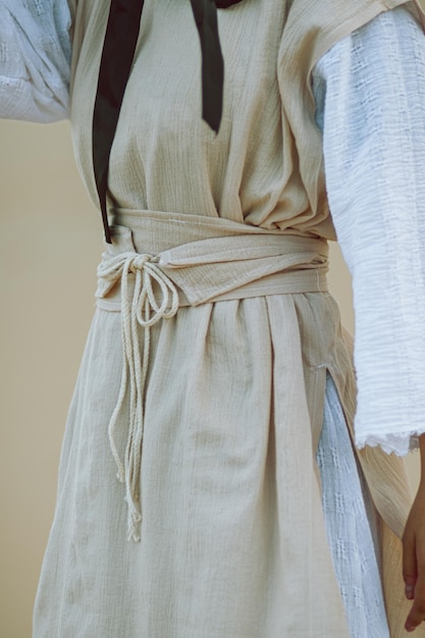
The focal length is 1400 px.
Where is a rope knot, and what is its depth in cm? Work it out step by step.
Location: (136, 362)
Edges: (129, 537), (140, 254)
Size in pixels = sqrt((140 - 129)**2 + (537 - 254)**2) = 283 px
Real size ~ 36.0 cm
Depth = focal length * real size / size in pixels = 1400 * 36.0 / 283 = 178.1 cm
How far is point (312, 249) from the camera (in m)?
1.829
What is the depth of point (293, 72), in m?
1.695
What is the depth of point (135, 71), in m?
1.785
